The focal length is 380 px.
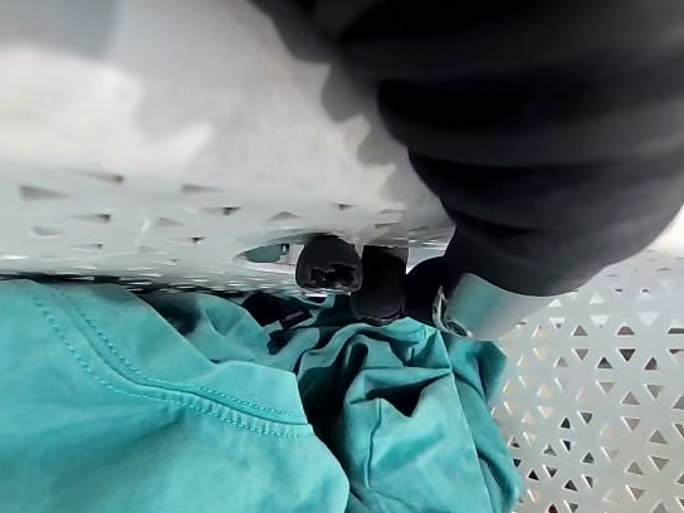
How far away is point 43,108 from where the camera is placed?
4.6cm

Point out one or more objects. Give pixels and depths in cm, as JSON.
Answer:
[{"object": "teal cloth", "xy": [125, 436], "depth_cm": 11.4}]

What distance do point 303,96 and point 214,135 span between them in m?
0.014

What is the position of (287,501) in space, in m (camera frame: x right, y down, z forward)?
(-0.019, 0.083, 0.129)

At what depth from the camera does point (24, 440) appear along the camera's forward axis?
0.347 ft

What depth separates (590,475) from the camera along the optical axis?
0.569ft

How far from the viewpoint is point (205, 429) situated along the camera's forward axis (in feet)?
0.397

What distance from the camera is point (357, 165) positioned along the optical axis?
0.067m

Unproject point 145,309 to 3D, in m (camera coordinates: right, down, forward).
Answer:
(-0.067, 0.018, 0.130)

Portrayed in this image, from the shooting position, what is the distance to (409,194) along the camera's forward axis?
0.074m

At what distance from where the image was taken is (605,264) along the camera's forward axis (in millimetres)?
74

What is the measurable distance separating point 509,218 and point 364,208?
28 millimetres

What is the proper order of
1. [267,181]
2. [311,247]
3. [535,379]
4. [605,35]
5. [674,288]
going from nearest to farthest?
[605,35] → [267,181] → [311,247] → [674,288] → [535,379]

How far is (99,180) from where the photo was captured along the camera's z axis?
57 millimetres

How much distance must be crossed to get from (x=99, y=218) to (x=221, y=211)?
2.2 centimetres

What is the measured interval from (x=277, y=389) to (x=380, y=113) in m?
0.109

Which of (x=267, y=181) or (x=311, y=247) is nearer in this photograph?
(x=267, y=181)

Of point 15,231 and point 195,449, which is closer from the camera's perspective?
point 15,231
